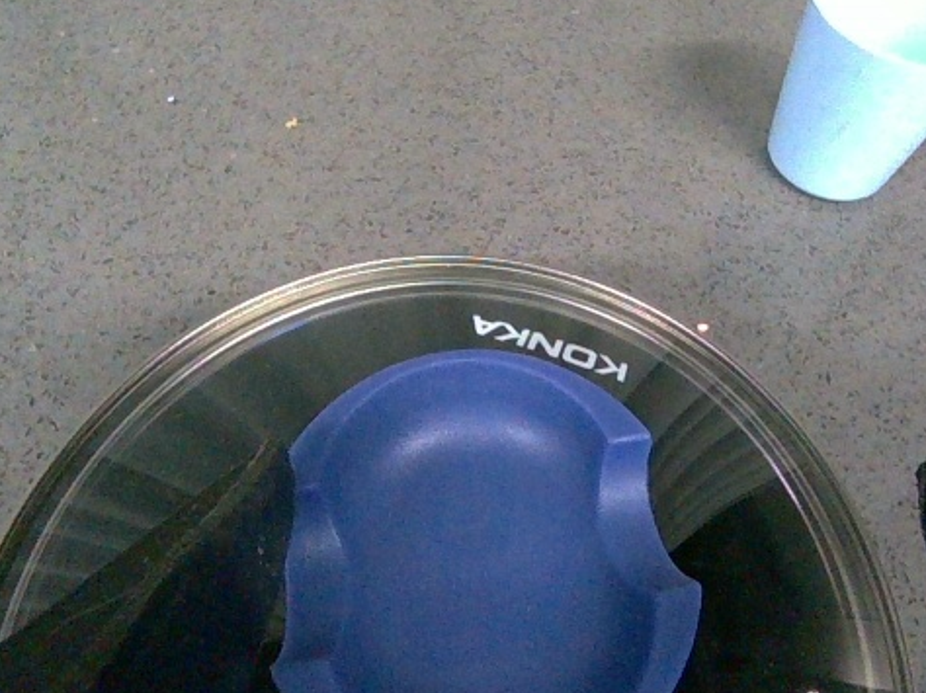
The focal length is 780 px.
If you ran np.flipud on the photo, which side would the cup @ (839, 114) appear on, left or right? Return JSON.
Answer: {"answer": "right"}
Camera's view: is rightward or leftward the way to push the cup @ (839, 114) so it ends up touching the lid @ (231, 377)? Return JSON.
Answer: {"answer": "leftward"}
